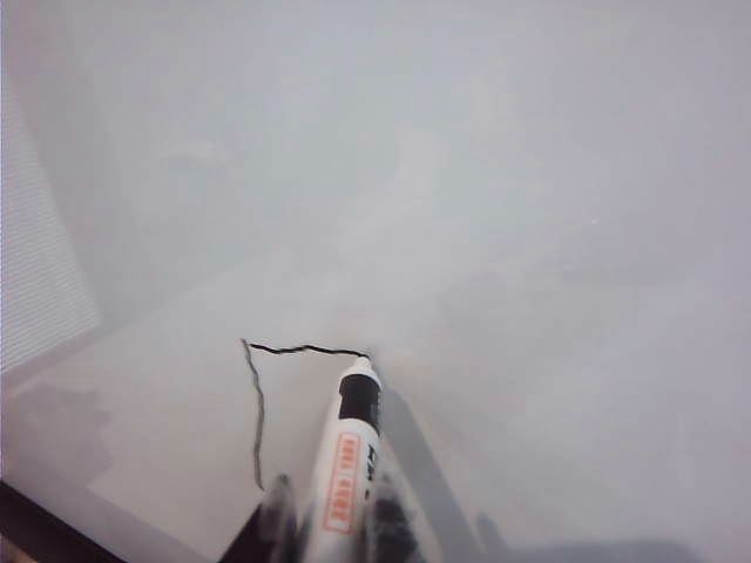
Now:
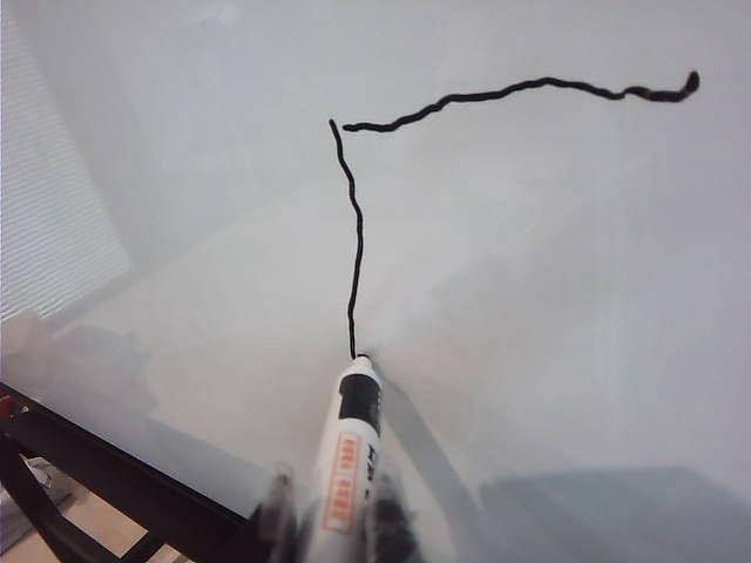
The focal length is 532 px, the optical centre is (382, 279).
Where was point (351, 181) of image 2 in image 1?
[256, 374]
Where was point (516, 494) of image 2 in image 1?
out of view
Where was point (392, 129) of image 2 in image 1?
[279, 353]
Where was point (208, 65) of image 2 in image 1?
[167, 287]
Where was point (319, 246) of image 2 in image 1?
[237, 408]
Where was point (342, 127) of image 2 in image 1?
[249, 343]
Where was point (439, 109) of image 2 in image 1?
[303, 350]
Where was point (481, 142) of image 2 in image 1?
[327, 373]
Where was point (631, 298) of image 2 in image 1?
[413, 474]
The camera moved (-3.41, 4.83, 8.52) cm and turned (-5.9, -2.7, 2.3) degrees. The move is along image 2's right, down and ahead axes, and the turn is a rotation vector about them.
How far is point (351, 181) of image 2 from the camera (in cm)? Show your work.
Same point in image 1: (256, 374)
Lens distortion: small
Without the rotation = (256, 374) rotated by (5.9, 2.7, -2.3) degrees = (286, 322)
Disparity in y = 322 - 181 = 141 px
Pixels from centre = 322 - 279 = 43 px
Depth = (focal length * move down - pixels from centre * move ahead) / disparity = (532 * 4.83 - 43 * 8.52) / 141 = (2569.56 - 366.36) / 141 = 2203.2 / 141 = 15.6 cm
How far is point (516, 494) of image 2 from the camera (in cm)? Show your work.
Same point in image 1: out of view, so can't triangulate
Depth: about 18.6 cm
